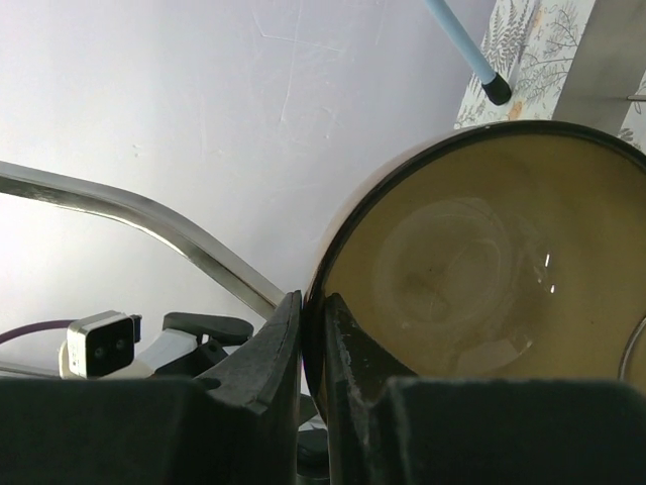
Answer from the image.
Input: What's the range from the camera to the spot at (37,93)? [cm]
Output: 57.4cm.
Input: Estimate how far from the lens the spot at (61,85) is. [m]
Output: 0.568m.
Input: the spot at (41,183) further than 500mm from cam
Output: Nope.
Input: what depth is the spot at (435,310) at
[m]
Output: 0.168m.
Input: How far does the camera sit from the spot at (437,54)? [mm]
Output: 546mm.
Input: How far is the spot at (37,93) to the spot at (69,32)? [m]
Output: 0.095m.
